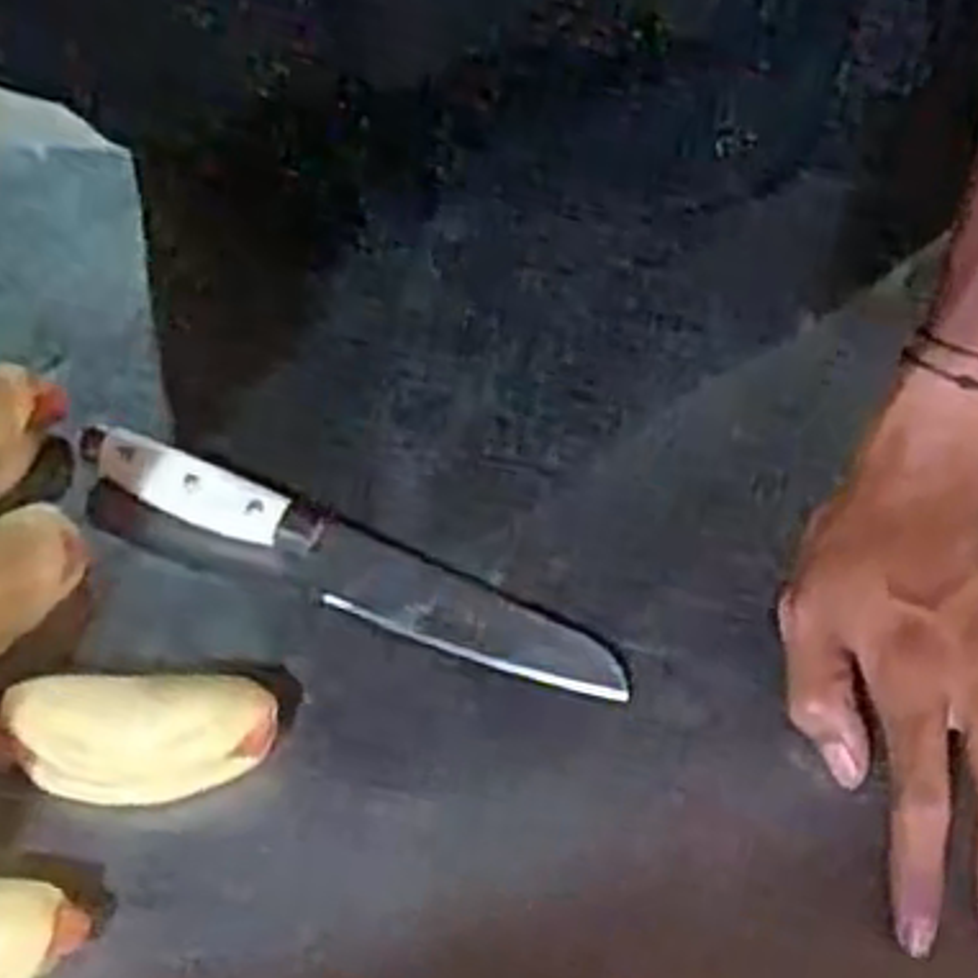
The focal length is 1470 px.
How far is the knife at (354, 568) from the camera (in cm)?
52.2
